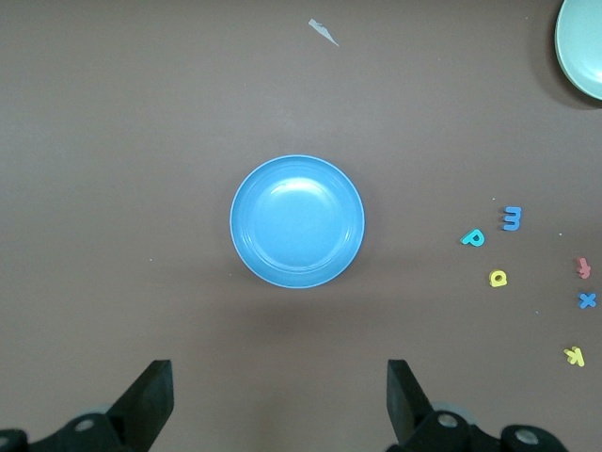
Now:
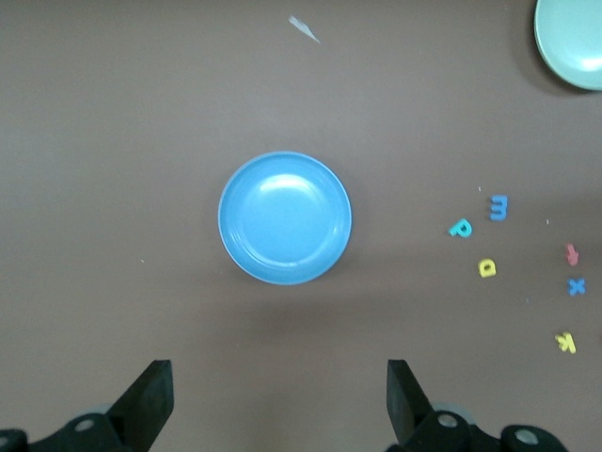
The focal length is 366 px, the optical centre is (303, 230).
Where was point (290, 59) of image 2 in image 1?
[308, 62]
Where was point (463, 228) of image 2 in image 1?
[475, 237]
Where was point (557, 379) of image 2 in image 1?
[564, 392]
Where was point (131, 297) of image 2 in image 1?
[137, 296]
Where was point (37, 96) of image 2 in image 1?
[49, 90]
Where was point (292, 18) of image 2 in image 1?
[311, 20]
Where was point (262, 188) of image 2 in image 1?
[275, 191]
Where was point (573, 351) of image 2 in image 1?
[581, 365]
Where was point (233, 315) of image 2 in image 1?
[241, 318]
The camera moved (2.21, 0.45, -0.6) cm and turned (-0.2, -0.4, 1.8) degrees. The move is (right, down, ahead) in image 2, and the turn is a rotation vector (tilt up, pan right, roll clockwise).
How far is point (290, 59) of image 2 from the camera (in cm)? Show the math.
Match in image 1: (308, 62)
Lens distortion: small
Corrected for the turn = (308, 62) rotated by (0.2, 0.4, -1.8) degrees = (305, 60)
Shift in x = 305 - 290 = 15 px
Pixels from centre = 305 - 303 = 2 px
Depth = (focal length × move right - pixels from centre × move ahead) / shift = (366 × 2.21 - 2 × (-0.6)) / 15 = (808.86 - (-1.2)) / 15 = 810.06 / 15 = 54.0 cm
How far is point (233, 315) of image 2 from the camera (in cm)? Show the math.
Match in image 1: (241, 318)
Lens distortion: small
Corrected for the turn = (241, 318) rotated by (0.2, 0.4, -1.8) degrees = (246, 318)
Shift in x = 246 - 233 = 13 px
Pixels from centre = 246 - 303 = -57 px
Depth = (focal length × move right - pixels from centre × move ahead) / shift = (366 × 2.21 - (-57) × (-0.6)) / 13 = (808.86 - 34.2) / 13 = 774.66 / 13 = 59.6 cm
